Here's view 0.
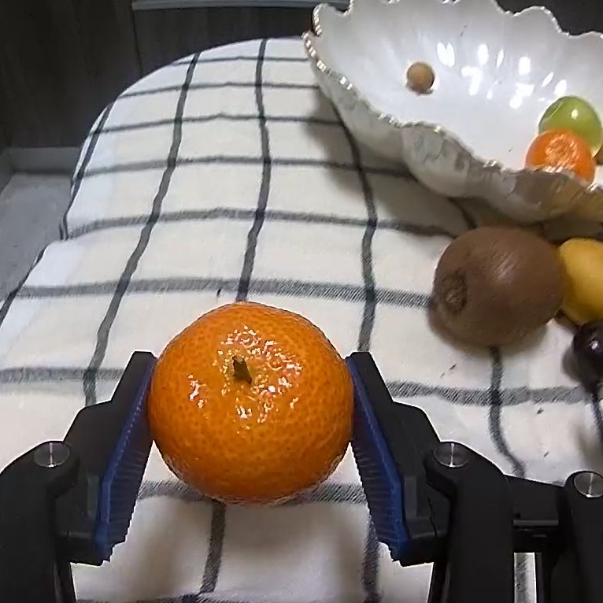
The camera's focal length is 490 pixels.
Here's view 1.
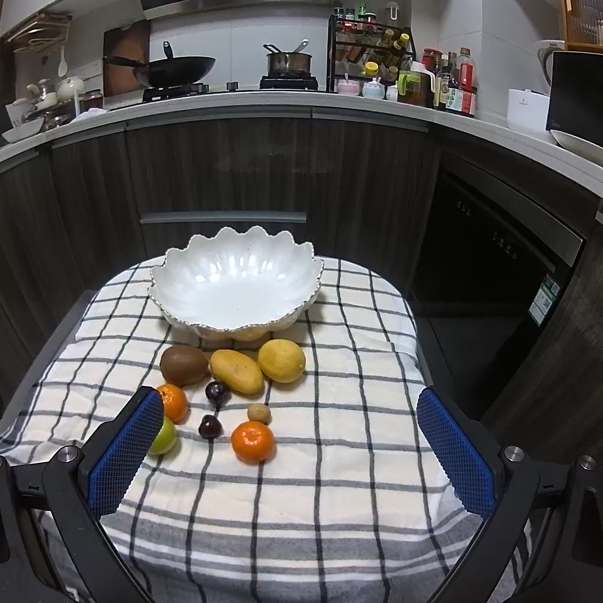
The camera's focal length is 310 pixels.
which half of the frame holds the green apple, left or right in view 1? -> Left.
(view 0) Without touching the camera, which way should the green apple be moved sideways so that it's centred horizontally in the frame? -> Left.
